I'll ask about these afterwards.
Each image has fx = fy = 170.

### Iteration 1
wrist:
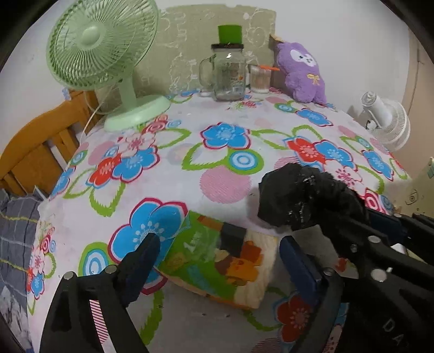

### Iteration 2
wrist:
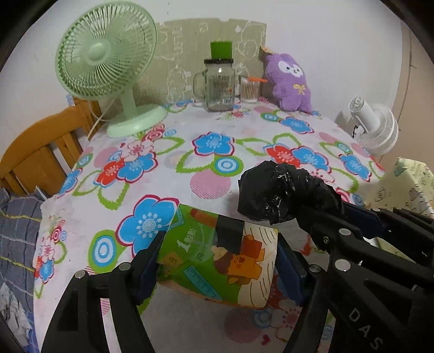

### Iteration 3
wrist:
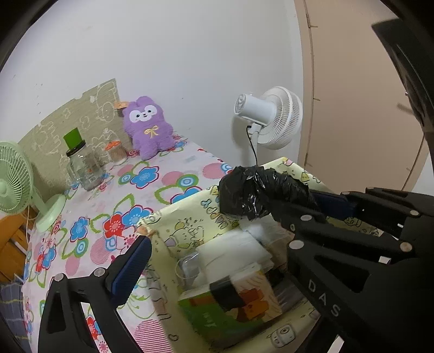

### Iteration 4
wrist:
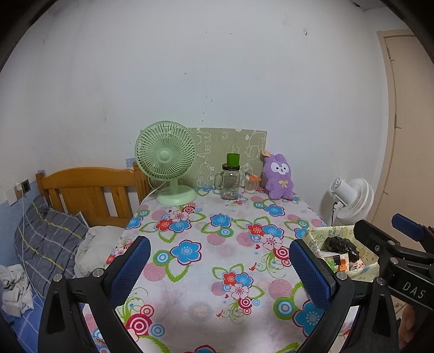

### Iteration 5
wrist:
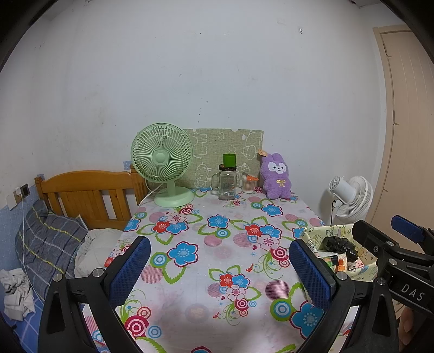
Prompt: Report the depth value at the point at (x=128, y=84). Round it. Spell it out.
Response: Fifty-eight centimetres

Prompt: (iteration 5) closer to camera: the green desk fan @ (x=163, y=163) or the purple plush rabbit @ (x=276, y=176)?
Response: The green desk fan

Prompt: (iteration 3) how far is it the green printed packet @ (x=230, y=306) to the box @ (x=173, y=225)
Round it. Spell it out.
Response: Ten centimetres

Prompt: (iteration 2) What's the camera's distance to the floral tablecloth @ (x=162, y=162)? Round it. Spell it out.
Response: Twenty-six centimetres

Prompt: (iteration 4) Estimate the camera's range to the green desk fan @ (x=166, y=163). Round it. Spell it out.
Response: Fifty-three centimetres

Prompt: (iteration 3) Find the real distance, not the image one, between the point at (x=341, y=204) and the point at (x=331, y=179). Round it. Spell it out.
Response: One hundred nineteen centimetres

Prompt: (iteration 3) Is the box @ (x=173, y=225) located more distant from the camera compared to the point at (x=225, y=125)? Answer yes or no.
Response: No

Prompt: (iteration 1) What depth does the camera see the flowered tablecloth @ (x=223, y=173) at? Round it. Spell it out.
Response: Nineteen centimetres

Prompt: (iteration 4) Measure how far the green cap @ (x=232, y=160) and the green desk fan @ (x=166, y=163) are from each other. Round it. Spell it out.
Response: Twenty-six centimetres

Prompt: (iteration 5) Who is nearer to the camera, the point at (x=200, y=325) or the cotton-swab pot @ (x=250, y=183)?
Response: The point at (x=200, y=325)

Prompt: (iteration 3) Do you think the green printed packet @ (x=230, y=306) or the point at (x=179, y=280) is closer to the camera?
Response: The green printed packet @ (x=230, y=306)

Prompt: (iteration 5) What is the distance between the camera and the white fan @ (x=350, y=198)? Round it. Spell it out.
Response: Seventy-one centimetres

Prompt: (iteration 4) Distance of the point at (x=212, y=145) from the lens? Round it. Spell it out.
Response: Seventy-six centimetres

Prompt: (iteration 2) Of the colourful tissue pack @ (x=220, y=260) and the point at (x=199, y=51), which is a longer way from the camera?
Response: The point at (x=199, y=51)

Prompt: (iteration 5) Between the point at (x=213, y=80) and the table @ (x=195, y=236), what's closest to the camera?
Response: The table @ (x=195, y=236)

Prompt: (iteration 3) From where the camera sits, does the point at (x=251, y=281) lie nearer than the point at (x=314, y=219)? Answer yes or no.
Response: No

